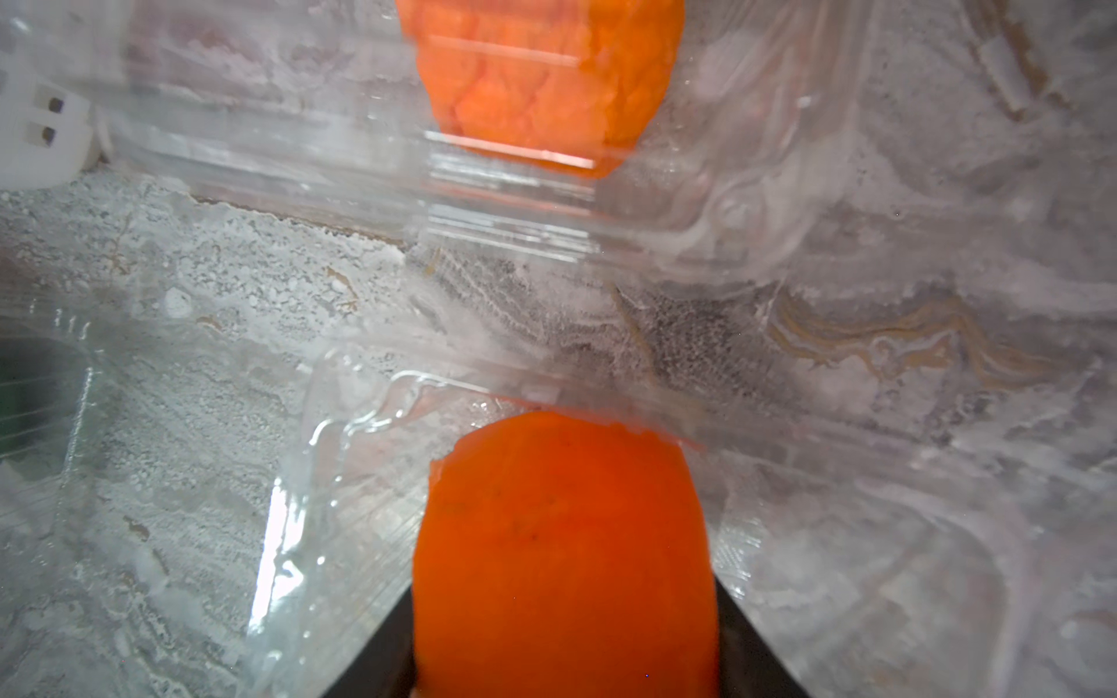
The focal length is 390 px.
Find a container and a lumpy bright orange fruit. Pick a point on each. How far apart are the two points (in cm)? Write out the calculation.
Container: pixel (262, 100), depth ≈ 12.9 cm
Lumpy bright orange fruit: pixel (544, 76), depth ≈ 7.6 cm
Gap across the image ≈ 9.9 cm
Depth gap = 12.9 - 7.6 = 5.3 cm
Distance = √(gap across the image² + depth gap²) = √(9.9² + 5.3²) = 11.2 cm
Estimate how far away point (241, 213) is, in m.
0.133
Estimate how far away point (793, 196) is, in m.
0.114
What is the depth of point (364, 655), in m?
0.065
